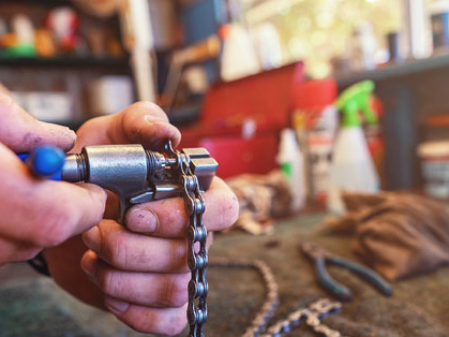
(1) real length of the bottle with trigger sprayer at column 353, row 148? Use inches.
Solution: about 8.1 inches
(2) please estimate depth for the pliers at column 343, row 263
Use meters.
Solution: about 0.542 meters
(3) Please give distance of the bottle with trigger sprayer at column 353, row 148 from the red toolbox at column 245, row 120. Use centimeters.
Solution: about 20.4 centimeters
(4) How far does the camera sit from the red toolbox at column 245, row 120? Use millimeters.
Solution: about 913 millimeters
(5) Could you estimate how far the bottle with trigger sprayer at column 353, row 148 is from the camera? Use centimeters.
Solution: about 82.0 centimeters
